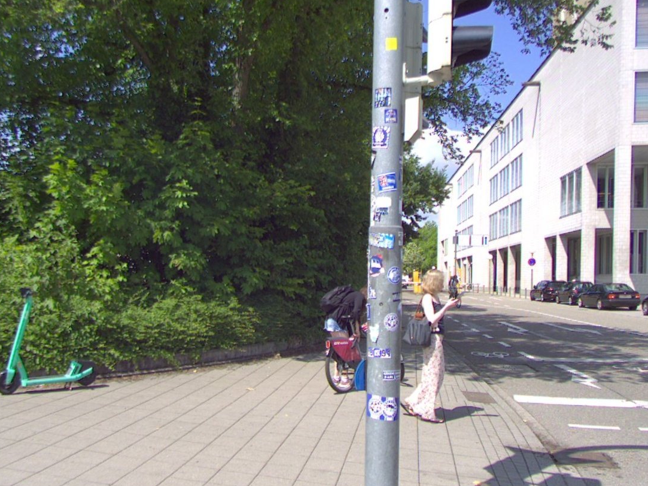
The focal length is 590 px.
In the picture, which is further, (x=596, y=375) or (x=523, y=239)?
(x=523, y=239)

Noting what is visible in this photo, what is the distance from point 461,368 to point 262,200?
4469 mm

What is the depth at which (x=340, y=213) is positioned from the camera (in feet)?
44.1

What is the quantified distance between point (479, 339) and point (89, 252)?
422 inches

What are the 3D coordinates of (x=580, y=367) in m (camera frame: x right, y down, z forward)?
(4.41, 2.09, 10.71)

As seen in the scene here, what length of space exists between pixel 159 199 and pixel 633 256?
33595mm

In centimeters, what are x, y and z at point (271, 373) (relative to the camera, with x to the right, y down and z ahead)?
(-78, 182, 854)

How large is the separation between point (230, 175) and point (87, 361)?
413 centimetres

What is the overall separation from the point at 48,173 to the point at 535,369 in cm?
887

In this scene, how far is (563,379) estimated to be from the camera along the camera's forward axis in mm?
9546

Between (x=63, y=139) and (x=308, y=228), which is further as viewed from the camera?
(x=308, y=228)

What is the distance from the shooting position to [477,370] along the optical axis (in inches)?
400

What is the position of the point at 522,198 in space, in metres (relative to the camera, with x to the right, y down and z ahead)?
(18.96, -4.04, 60.23)

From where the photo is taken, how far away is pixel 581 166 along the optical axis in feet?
143

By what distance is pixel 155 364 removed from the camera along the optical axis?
821 cm

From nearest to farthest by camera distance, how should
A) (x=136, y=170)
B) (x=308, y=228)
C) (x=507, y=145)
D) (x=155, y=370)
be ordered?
(x=155, y=370) < (x=136, y=170) < (x=308, y=228) < (x=507, y=145)

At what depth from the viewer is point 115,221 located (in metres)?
8.54

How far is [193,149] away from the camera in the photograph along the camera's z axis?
951 centimetres

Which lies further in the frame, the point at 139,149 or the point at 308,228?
the point at 308,228

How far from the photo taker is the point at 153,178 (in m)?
9.94

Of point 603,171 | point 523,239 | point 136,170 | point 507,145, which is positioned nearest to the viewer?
point 136,170

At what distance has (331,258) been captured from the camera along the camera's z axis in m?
12.8

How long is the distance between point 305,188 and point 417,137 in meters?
11.6
